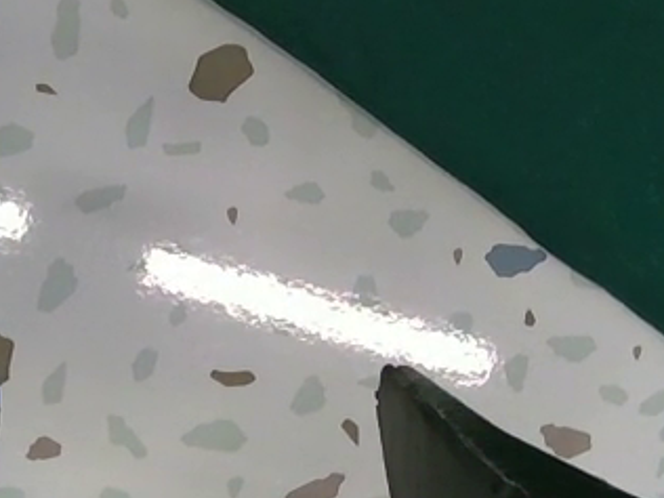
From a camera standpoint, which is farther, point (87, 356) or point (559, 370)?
point (559, 370)

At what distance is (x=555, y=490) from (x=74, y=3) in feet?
0.588

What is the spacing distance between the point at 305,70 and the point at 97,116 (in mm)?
60

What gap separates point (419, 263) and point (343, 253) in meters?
0.025

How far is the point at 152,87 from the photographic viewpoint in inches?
8.88

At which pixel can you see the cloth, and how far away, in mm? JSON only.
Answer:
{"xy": [557, 5], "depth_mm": 242}

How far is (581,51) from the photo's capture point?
24.8cm

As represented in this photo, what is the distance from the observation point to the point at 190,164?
235 mm

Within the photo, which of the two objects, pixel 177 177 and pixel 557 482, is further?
pixel 177 177

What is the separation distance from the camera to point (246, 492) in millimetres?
274

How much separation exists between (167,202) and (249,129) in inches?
1.27

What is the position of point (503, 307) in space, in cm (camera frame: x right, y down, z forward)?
(5.4, 1.9, 27.2)

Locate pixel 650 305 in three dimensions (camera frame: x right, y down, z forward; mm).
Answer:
(103, 18, 281)

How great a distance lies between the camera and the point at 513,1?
239 mm

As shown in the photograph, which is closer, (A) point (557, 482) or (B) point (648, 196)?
(A) point (557, 482)

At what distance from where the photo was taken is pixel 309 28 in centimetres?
22.9

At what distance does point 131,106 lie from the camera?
0.226 m

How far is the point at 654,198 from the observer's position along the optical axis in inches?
10.56
